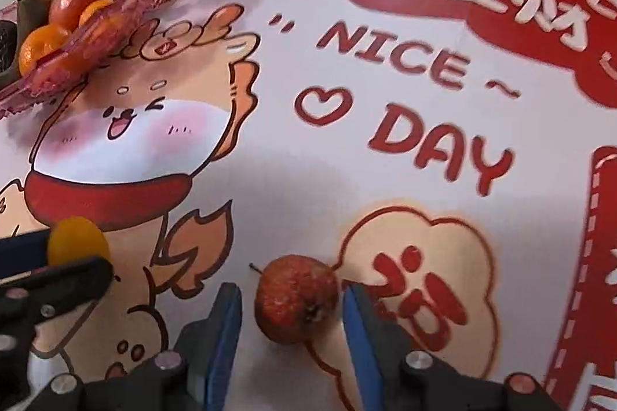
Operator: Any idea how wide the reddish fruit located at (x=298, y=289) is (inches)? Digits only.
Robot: 1.1
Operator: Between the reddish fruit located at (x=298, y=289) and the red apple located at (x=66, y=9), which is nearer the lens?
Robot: reddish fruit
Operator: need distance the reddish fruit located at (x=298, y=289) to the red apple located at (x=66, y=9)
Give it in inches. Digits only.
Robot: 11.1
